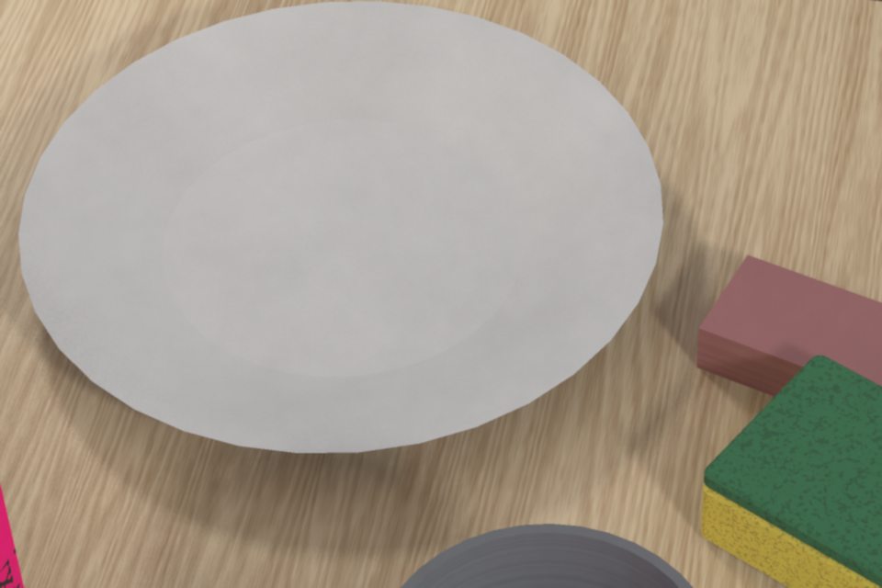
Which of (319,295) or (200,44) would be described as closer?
(319,295)

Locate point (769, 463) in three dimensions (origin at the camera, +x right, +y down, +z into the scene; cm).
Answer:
(9.4, 4.9, 78.9)

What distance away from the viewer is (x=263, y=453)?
83.8 cm

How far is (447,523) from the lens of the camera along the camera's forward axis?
81.6 centimetres

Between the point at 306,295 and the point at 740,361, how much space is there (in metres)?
0.140

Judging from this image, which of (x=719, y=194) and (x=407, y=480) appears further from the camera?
(x=719, y=194)

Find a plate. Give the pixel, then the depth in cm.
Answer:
(341, 227), 89.9 cm

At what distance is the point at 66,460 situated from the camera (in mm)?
838

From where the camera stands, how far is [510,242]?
892 millimetres

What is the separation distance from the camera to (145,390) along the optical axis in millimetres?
834

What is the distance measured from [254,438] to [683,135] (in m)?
0.202

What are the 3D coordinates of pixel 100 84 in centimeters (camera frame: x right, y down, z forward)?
(-11.8, -7.3, 95.8)

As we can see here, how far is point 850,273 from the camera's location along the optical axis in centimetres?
88.3

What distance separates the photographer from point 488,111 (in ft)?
3.042

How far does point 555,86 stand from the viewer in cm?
92.5

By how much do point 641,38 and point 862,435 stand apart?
22.0 centimetres

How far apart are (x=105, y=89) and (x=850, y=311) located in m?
0.263

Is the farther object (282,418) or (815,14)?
(815,14)
